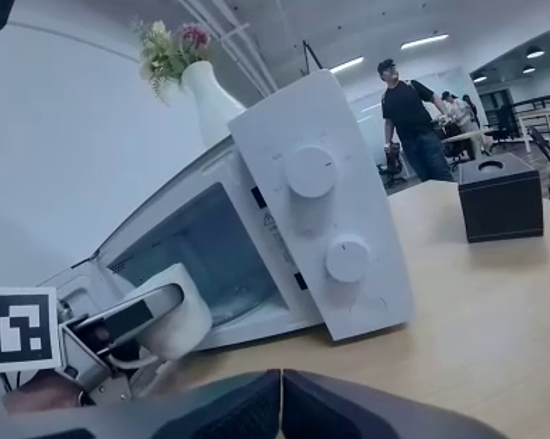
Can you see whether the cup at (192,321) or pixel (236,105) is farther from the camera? pixel (236,105)
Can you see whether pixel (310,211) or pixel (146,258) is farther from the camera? pixel (146,258)
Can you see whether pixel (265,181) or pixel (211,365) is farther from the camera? pixel (211,365)
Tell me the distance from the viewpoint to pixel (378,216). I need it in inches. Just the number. 6.5
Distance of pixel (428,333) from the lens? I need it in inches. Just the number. 6.4
